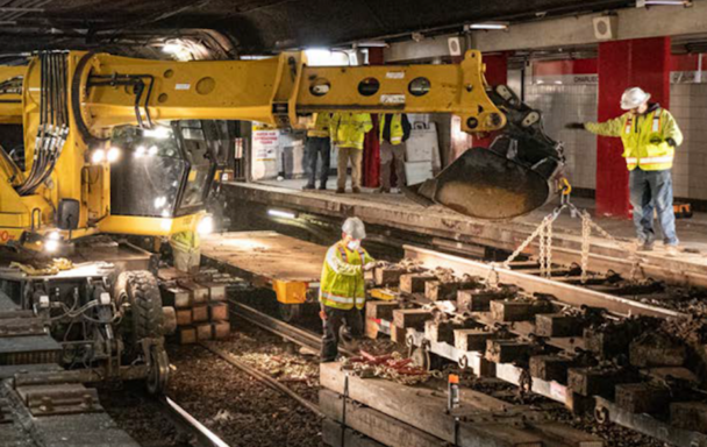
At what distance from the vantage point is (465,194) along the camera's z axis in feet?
31.9

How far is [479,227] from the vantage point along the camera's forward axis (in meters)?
15.4

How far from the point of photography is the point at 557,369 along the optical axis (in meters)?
8.63

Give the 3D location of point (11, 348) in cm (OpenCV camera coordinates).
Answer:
(-202, 74, 688)

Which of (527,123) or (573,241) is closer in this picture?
(527,123)

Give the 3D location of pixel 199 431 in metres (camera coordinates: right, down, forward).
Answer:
(-1.36, 1.83, 10.27)

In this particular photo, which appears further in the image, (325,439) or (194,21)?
(194,21)

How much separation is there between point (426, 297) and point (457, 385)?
8.08 feet

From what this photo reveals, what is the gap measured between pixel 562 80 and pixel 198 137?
10636 mm

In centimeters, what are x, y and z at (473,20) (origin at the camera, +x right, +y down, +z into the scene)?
(173, -291, 1673)

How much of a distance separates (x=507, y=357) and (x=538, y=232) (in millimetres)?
2951

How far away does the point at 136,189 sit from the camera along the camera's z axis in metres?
12.1

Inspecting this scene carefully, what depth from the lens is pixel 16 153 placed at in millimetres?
12102

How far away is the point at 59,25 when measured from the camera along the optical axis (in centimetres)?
1805

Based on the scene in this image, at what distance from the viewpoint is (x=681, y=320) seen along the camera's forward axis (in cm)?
844

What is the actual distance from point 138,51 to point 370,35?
385 centimetres

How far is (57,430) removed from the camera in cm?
533

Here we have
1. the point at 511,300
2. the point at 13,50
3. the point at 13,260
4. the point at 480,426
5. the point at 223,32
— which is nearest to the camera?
the point at 480,426

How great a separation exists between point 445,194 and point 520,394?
1751 mm

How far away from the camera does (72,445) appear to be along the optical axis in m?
5.04

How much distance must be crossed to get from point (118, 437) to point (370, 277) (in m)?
8.21

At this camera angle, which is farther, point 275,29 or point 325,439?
point 275,29

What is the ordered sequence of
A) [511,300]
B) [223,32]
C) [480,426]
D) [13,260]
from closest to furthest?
[480,426]
[511,300]
[13,260]
[223,32]
